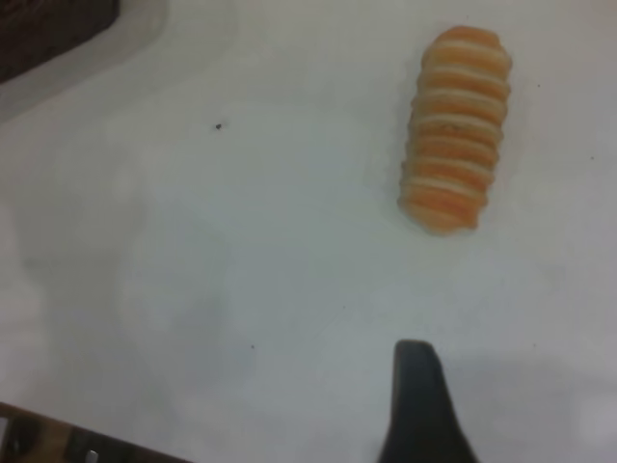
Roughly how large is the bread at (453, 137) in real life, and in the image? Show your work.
Physical size ~ 14.9 cm
Opposite edges: (438, 232), (472, 28)
Size in pixels = sqrt((472 - 438)**2 + (232 - 28)**2) = 207 px
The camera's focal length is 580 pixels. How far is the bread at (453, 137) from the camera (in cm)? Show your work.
Distance from the camera = focal length * physical size / size in pixels = 580 * 14.9 / 207 = 41.7 cm
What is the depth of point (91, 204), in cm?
46.5
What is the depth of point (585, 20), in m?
0.440
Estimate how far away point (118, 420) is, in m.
0.423
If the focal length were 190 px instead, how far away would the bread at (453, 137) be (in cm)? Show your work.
Distance from the camera = focal length * physical size / size in pixels = 190 * 14.9 / 207 = 13.7 cm
